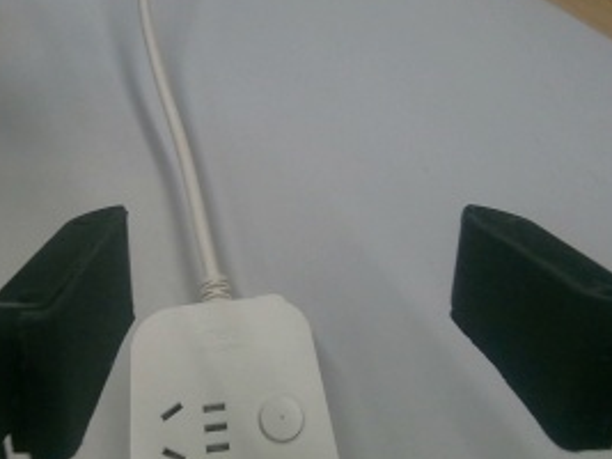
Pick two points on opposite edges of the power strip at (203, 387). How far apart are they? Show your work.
Actual span: about 6.7 cm
Endpoints: (131, 387), (322, 387)
Span in the image = 322 - 131 = 191 px
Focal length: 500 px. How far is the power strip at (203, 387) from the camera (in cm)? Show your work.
Distance from the camera = focal length * actual span / span in the image = 500 * 6.7 / 191 = 17.5 cm
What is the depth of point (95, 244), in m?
0.08
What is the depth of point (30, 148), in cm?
28.1
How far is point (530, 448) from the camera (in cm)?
19.6
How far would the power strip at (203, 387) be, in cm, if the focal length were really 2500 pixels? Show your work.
Distance from the camera = focal length * actual span / span in the image = 2500 * 6.7 / 191 = 87.7 cm
